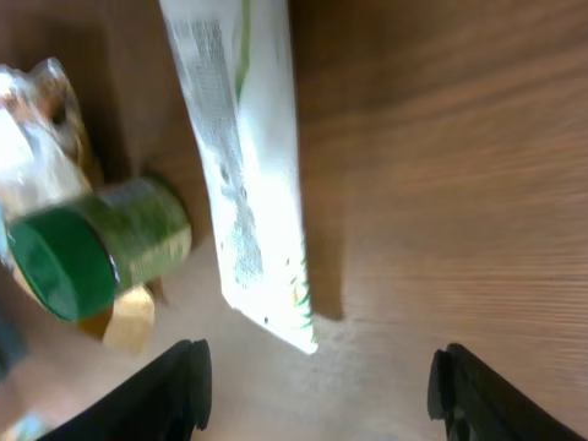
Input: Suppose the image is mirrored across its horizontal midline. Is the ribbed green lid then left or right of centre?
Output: Left.
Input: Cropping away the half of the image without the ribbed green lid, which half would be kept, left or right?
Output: Left.
